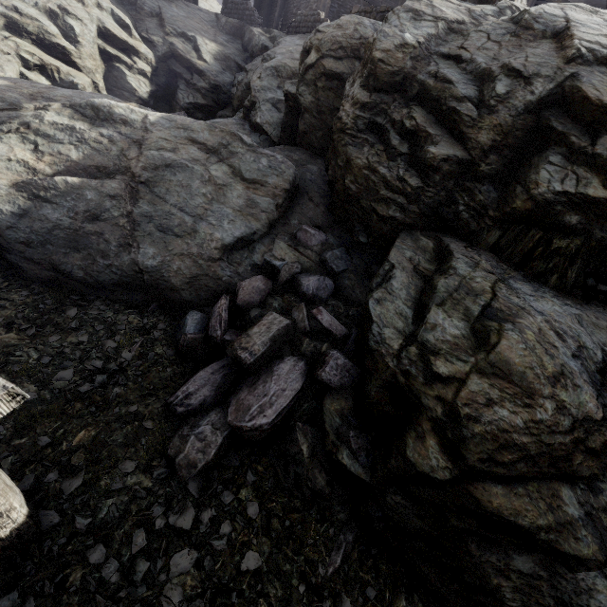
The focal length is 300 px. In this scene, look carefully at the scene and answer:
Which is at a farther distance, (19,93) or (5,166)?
(19,93)

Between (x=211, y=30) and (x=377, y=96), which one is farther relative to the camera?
(x=211, y=30)

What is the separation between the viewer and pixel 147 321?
18.1 ft

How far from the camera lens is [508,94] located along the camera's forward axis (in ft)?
13.8

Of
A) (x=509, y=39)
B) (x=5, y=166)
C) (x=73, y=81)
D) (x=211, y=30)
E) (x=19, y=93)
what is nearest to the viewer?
(x=509, y=39)

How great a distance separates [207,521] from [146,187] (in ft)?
18.2

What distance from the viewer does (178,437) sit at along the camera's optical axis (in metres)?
4.02

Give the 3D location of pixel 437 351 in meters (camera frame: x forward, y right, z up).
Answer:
(3.25, 1.44, -0.51)

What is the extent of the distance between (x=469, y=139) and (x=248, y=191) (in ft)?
13.2

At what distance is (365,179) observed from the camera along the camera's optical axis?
17.9 ft

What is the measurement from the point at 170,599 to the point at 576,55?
7.82 m

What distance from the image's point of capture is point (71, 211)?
5328mm

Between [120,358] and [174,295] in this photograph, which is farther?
[174,295]

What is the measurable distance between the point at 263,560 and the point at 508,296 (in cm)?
415

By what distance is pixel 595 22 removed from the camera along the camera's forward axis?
422 centimetres

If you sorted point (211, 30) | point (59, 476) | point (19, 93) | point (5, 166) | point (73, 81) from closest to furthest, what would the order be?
point (59, 476), point (5, 166), point (19, 93), point (73, 81), point (211, 30)

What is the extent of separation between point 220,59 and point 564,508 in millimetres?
17391

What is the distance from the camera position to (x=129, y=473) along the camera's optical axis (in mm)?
3686

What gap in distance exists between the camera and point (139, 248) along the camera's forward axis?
18.4ft

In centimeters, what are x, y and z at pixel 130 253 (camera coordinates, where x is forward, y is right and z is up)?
(557, -318, 91)

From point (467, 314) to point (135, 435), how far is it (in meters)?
4.49

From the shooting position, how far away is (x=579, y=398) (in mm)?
3020

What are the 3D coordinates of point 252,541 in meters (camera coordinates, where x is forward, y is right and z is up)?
(3.51, -0.59, -2.74)
